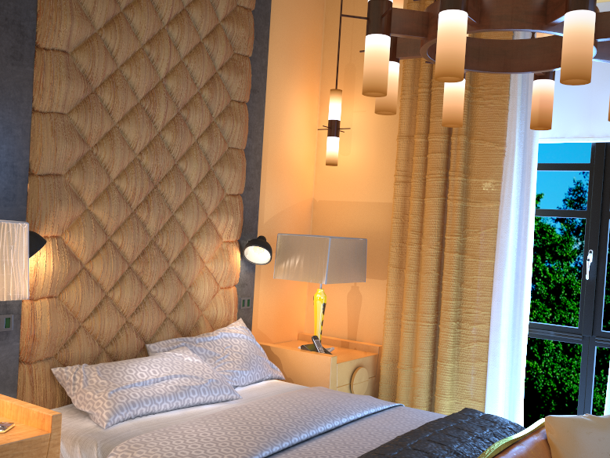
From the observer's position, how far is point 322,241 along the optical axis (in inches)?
172

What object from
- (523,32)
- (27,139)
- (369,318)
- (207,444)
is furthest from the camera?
(369,318)

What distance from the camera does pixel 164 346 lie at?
3891mm

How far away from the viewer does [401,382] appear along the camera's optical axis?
4.53m

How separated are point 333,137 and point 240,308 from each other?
4.48ft

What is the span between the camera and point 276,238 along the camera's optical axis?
4.92m

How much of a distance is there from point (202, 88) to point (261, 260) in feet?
3.79

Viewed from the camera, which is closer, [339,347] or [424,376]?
[424,376]

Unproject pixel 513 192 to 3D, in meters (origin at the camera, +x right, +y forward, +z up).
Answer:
(1.28, 4.22, 0.22)

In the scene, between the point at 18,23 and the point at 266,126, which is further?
the point at 266,126

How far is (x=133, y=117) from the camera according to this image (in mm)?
3710

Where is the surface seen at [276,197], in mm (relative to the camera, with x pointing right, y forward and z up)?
(-197, 4893, 222)

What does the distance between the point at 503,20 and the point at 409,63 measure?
245 centimetres

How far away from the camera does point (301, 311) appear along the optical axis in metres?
5.21

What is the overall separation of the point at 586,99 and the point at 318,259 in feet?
6.46

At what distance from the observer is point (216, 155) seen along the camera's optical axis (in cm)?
424

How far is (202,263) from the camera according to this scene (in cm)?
419

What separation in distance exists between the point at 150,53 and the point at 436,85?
71.1 inches

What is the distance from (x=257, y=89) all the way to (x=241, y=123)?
33 cm

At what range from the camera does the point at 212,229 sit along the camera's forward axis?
4240mm

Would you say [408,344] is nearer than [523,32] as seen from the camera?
No

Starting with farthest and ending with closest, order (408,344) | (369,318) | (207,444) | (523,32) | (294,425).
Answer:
(369,318), (408,344), (523,32), (294,425), (207,444)

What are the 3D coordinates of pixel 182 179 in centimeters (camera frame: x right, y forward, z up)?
(-70, 402, 28)
